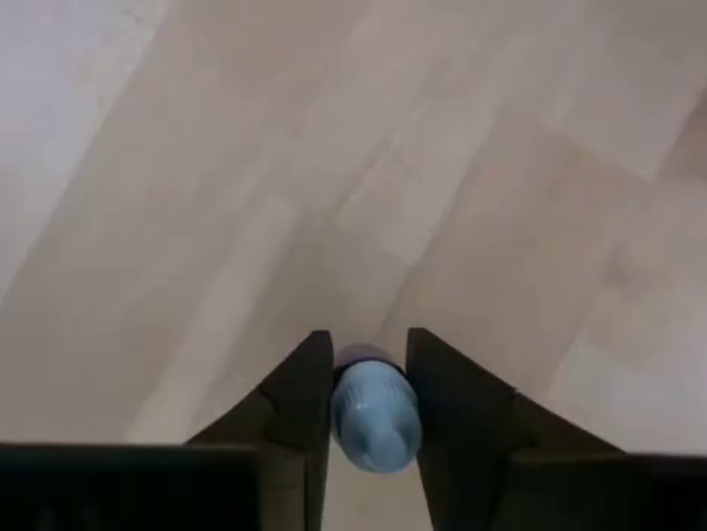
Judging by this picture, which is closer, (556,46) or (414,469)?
(414,469)

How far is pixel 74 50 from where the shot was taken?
12.3 cm

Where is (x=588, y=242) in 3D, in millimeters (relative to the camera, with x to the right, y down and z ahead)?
(65, -6, 139)

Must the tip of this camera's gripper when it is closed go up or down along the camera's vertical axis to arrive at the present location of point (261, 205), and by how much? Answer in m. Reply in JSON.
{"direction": "up", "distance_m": 0.036}

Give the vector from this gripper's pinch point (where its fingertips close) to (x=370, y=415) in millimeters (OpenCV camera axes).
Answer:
(2, 5, -31)

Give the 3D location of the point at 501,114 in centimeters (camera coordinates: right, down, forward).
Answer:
(4.1, -4.2, 13.7)

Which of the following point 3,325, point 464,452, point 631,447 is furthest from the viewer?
point 631,447

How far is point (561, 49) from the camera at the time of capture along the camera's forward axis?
0.140 meters

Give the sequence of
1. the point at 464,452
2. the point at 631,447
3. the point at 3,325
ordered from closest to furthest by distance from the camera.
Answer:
the point at 464,452 → the point at 3,325 → the point at 631,447

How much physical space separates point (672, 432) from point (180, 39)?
0.175 m

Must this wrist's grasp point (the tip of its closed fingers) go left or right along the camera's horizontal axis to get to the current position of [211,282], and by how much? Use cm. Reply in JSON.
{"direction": "left", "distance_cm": 3.9}

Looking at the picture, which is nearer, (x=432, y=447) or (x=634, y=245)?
(x=432, y=447)

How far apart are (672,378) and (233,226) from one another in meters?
0.130

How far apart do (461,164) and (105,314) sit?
0.345ft

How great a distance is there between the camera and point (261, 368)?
0.126m

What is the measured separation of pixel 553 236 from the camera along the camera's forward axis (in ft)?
0.453

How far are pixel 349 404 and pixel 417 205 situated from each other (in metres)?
0.068

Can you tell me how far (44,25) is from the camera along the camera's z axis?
0.402ft

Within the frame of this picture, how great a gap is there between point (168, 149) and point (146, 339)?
52 mm

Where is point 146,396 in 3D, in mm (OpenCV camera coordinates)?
(-55, 35, 122)

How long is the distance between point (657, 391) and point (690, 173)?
2.47 inches

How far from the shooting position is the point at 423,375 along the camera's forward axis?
0.081 metres

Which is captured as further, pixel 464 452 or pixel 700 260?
pixel 700 260

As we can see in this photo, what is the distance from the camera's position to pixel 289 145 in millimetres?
130

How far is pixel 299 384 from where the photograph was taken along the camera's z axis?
7.5 cm

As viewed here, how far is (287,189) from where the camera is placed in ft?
0.424

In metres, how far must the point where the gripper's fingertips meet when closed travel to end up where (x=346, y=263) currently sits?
0.029
